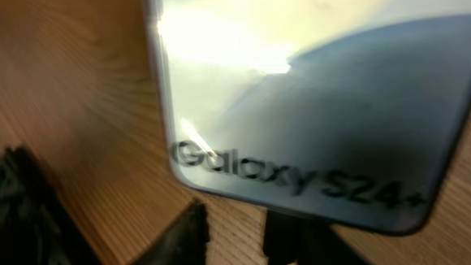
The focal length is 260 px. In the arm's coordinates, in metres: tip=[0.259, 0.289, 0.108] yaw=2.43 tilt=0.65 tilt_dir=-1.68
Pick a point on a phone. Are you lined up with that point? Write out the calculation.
Phone: at (320, 66)
Going straight down, the gripper lands at: (318, 177)
Offset right in the picture ≈ 0.029 m
Offset up in the picture ≈ 0.042 m
Picture right, in the arm's axes = (cos(yaw), sin(yaw)) = (cos(2.43), sin(2.43)) = (-0.757, 0.653)
Picture up, in the arm's axes = (-sin(yaw), cos(yaw)) = (-0.653, -0.757)
Move = offset right * picture right + offset up * picture up = 0.029 * (-0.757, 0.653) + 0.042 * (-0.653, -0.757) = (-0.049, -0.013) m
New position = tip + move = (0.259, 0.289) + (-0.049, -0.013) = (0.210, 0.276) m
Distance to move = sqrt((-0.049)^2 + (-0.013)^2) = 0.051 m
Lined up (within 0.02 m)? 0.051 >= 0.02, so no
